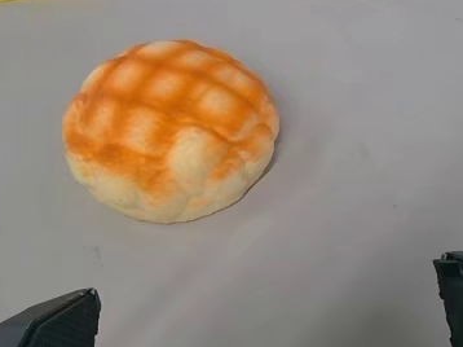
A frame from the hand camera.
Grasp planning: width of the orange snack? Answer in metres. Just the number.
0.084
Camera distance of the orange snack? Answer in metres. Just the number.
0.199
